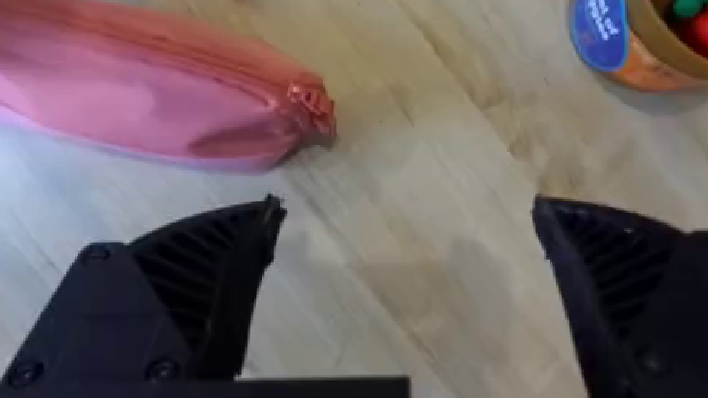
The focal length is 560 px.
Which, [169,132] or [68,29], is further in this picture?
[169,132]

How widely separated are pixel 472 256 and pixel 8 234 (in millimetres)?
284

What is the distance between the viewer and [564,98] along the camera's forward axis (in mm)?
403

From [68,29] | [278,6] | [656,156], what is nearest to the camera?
[68,29]

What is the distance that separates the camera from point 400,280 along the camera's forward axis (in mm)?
376

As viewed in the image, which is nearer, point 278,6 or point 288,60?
point 288,60

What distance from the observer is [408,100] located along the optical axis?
0.385m

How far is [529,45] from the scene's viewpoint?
0.402 m

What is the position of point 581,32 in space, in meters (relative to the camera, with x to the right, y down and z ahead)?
(0.163, -0.119, 0.385)

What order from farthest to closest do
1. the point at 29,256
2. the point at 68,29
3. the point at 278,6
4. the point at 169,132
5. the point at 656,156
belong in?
1. the point at 656,156
2. the point at 278,6
3. the point at 29,256
4. the point at 169,132
5. the point at 68,29

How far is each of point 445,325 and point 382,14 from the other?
0.718ft

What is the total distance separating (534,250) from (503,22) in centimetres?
16.8

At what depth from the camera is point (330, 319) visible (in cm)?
36.8

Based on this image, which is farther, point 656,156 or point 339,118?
point 656,156

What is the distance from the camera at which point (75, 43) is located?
10.63 inches

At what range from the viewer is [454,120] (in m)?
0.389

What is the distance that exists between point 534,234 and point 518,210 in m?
0.021

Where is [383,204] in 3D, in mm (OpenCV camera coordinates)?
(21, 3, 377)

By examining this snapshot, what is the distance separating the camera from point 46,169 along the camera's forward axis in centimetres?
34.9

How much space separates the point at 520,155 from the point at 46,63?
0.959ft

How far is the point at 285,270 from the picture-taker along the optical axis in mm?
366

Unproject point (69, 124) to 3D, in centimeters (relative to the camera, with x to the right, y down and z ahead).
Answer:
(-15.3, -4.1, 31.6)

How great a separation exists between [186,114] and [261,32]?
108mm
